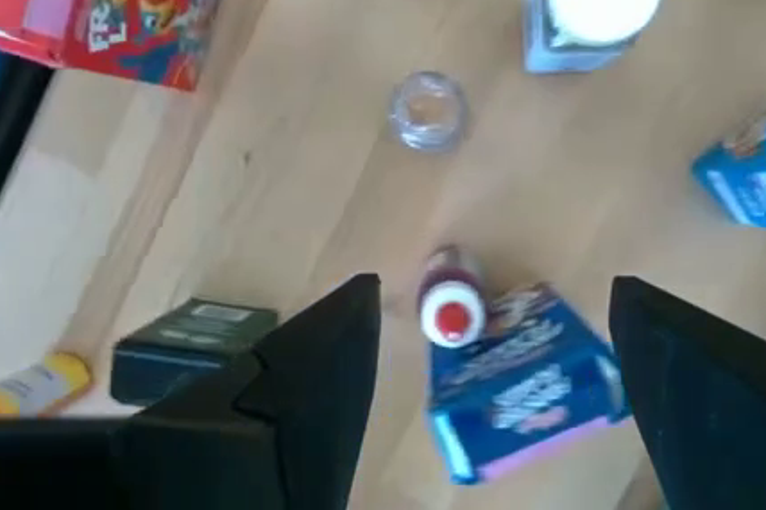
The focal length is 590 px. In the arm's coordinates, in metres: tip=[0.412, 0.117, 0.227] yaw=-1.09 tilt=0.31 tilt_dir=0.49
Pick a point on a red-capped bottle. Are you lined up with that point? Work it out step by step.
Red-capped bottle: at (451, 303)
Going straight down, the gripper lands at: (467, 213)
Error right in the image: about -0.010 m
Error up in the image: about -0.032 m
Image right, in the arm's axes = (cos(yaw), sin(yaw)) = (cos(-1.09), sin(-1.09)) = (0.462, -0.887)
Image up, in the arm's axes = (-sin(yaw), cos(yaw)) = (0.887, 0.462)
Move = error right * image right + error up * image up = -0.010 * (0.462, -0.887) + (-0.032) * (0.887, 0.462) = (-0.033, -0.006) m
Target = tip + move = (0.412, 0.117) + (-0.033, -0.006) = (0.379, 0.111) m
Distance to move = sqrt((-0.033)^2 + (-0.006)^2) = 0.034 m
Lined up (within 0.02 m)? 0.034 >= 0.02, so no
